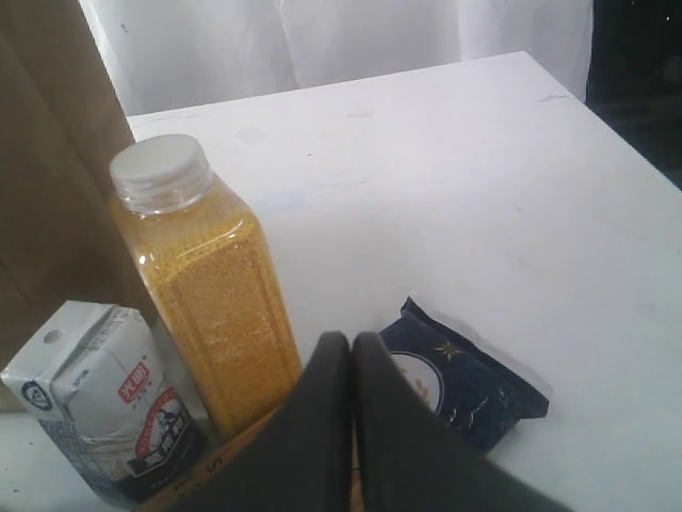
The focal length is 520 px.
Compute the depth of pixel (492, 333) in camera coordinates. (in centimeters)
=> Approx. 31.6 centimeters.
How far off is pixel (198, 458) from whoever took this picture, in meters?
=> Approx. 0.276 meters.
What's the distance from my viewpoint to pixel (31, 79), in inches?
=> Approx. 10.2 inches.
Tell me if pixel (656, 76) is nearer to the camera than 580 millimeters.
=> No.
